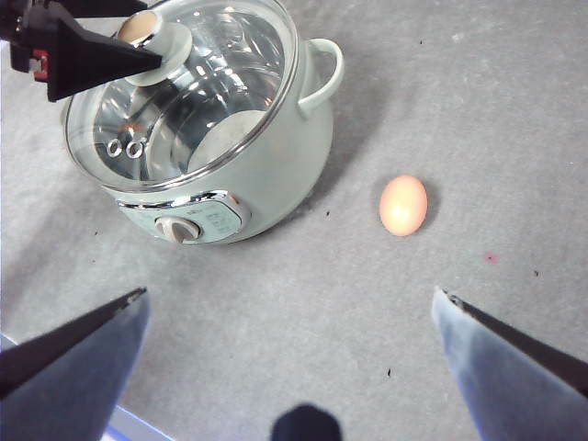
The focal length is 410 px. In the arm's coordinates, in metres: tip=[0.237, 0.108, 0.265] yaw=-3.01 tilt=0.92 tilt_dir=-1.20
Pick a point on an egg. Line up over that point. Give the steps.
Egg: pixel (402, 201)
Spot straight below the gripper: (386, 396)
Error right in the picture ≈ 0.034 m
Error up in the picture ≈ 0.156 m
Picture right, in the arm's axes = (cos(yaw), sin(yaw)) = (cos(-3.01), sin(-3.01)) = (-0.991, -0.131)
Picture up, in the arm's axes = (-sin(yaw), cos(yaw)) = (0.131, -0.991)
Move = error right × picture right + error up × picture up = 0.034 × (-0.991, -0.131) + 0.156 × (0.131, -0.991) = (-0.013, -0.159) m
New position = tip + move = (0.237, 0.108) + (-0.013, -0.159) = (0.224, -0.051) m
Distance to move = √((-0.013)² + (-0.159)²) = 0.160 m
Lined up already (within 0.02 m)? 0.160 ≥ 0.02, so no
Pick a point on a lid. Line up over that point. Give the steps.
Lid: pixel (152, 130)
Spot straight below the gripper: (386, 396)
Error right in the picture ≈ -0.225 m
Error up in the picture ≈ 0.268 m
Picture right, in the arm's axes = (cos(yaw), sin(yaw)) = (cos(-3.01), sin(-3.01)) = (-0.991, -0.131)
Picture up, in the arm's axes = (-sin(yaw), cos(yaw)) = (0.131, -0.991)
Move = error right × picture right + error up × picture up = -0.225 × (-0.991, -0.131) + 0.268 × (0.131, -0.991) = (0.258, -0.236) m
New position = tip + move = (0.237, 0.108) + (0.258, -0.236) = (0.495, -0.128) m
Distance to move = √(0.258² + (-0.236)²) = 0.350 m
Lined up already (within 0.02 m)? 0.350 ≥ 0.02, so no
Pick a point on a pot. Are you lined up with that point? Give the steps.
Pot: pixel (207, 146)
Spot straight below the gripper: (386, 396)
Error right in the picture ≈ -0.184 m
Error up in the picture ≈ 0.277 m
Picture right, in the arm's axes = (cos(yaw), sin(yaw)) = (cos(-3.01), sin(-3.01)) = (-0.991, -0.131)
Picture up, in the arm's axes = (-sin(yaw), cos(yaw)) = (0.131, -0.991)
Move = error right × picture right + error up × picture up = -0.184 × (-0.991, -0.131) + 0.277 × (0.131, -0.991) = (0.219, -0.250) m
New position = tip + move = (0.237, 0.108) + (0.219, -0.250) = (0.456, -0.142) m
Distance to move = √(0.219² + (-0.250)²) = 0.332 m
Lined up (within 0.02 m)? 0.332 ≥ 0.02, so no
